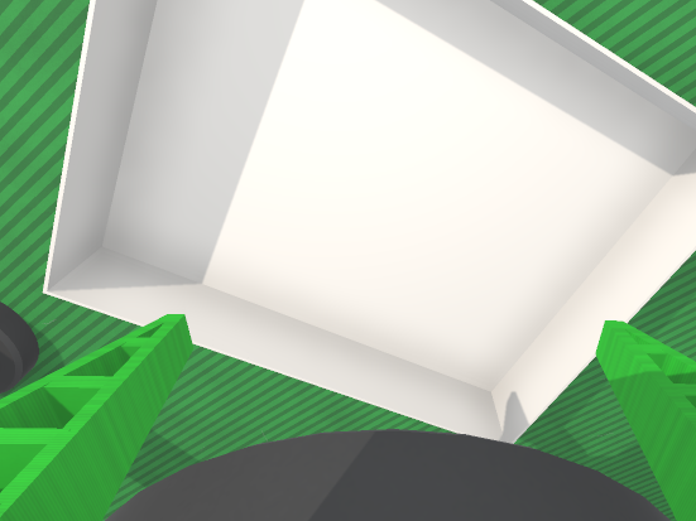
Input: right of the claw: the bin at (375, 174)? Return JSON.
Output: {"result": false}
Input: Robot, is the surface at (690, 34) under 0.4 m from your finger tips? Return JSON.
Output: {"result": true}
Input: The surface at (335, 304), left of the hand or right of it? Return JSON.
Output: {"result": "left"}
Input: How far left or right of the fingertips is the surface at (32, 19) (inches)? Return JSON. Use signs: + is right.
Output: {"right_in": -7.6}
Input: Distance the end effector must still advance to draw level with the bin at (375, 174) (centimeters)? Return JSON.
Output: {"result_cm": 17.3}
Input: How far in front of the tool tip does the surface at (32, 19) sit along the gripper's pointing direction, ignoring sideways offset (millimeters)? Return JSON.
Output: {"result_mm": 170}
